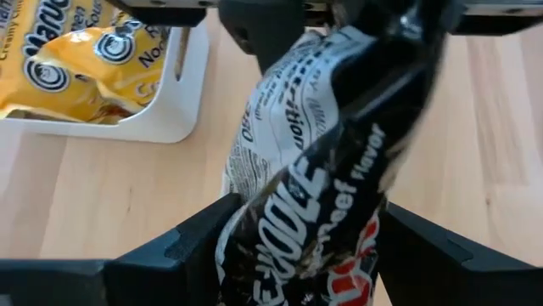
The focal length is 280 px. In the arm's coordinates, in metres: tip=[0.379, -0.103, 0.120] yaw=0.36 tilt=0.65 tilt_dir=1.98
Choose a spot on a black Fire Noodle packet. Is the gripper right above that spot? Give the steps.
Black Fire Noodle packet: pixel (297, 256)
Where the gripper would land: (299, 203)
Offset right in the picture ~ -0.003 m
Offset up in the picture ~ -0.018 m
Picture right, in the arm's axes = (cos(yaw), sin(yaw)) = (cos(0.36), sin(0.36)) = (0.936, 0.352)
Picture up, in the arm's axes = (-sin(yaw), cos(yaw)) = (-0.352, 0.936)
Move = offset right * picture right + offset up * picture up = -0.003 * (0.936, 0.352) + (-0.018) * (-0.352, 0.936) = (0.004, -0.018) m
Target = tip + move = (0.379, -0.103) + (0.004, -0.018) = (0.383, -0.121) m
Distance to move = sqrt(0.004**2 + (-0.018)**2) = 0.018 m
Lined up (within 0.02 m)? 0.018 < 0.02, so yes
